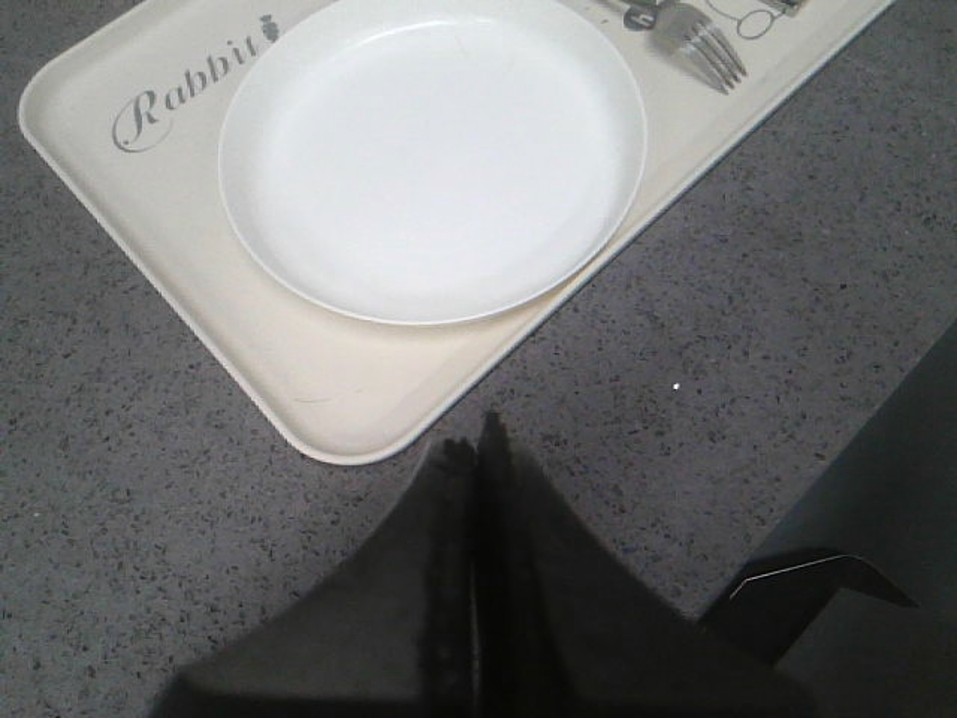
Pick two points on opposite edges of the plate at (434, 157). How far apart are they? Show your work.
Physical size ≈ 18.3 cm
Opposite edges: (220, 162), (643, 162)
Size in pixels = 643 - 220 = 423 px
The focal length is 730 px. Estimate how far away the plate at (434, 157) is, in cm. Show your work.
Distance = focal length × physical size / size in pixels = 730 × 18.3 / 423 = 31.6 cm
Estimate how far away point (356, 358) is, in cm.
29.6
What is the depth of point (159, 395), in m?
0.297
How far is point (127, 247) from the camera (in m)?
0.315
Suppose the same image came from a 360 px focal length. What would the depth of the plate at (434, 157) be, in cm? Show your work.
Distance = focal length × physical size / size in pixels = 360 × 18.3 / 423 = 15.6 cm
